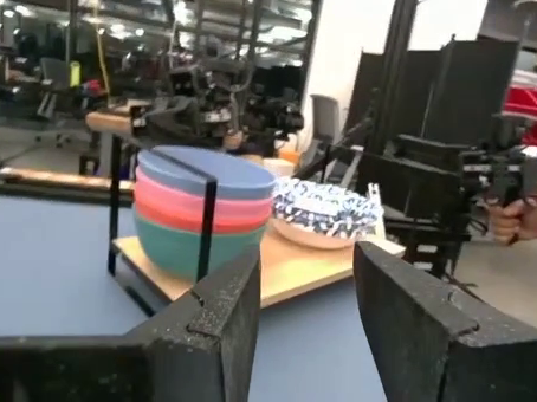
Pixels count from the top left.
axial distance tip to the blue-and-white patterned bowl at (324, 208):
39.9 cm
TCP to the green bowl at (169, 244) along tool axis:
23.3 cm
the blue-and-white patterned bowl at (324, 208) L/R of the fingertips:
right
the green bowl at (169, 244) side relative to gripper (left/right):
left
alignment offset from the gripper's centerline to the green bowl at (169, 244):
left: 10.9 cm, down: 11.7 cm
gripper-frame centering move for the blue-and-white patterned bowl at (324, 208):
right: 6.2 cm, down: 14.8 cm
